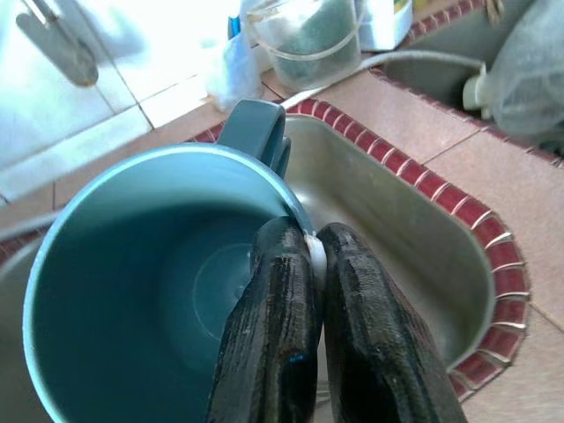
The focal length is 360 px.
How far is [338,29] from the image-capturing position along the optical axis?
36.3 cm

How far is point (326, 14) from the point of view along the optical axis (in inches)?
13.77

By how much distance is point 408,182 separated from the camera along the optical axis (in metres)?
0.291

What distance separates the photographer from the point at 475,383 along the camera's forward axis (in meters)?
0.178

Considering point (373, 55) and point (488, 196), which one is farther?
point (373, 55)

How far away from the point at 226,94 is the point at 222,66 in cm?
3.3

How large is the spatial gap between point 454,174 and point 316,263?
0.239 metres

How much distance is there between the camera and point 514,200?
0.243 metres

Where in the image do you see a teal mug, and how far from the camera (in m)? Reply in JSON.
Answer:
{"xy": [159, 290], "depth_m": 0.122}

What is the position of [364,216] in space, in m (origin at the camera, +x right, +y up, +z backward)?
(0.090, -0.008, -0.397)

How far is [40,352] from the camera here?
2.80 inches

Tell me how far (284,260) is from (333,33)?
1.170ft

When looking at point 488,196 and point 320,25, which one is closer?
point 488,196

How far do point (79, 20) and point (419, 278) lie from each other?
423 mm

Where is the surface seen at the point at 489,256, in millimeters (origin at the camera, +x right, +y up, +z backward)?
(134, -31, -228)

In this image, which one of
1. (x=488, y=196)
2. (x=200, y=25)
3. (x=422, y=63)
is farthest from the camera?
(x=422, y=63)

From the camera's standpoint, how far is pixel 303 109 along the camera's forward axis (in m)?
0.397

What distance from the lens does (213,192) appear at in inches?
4.06
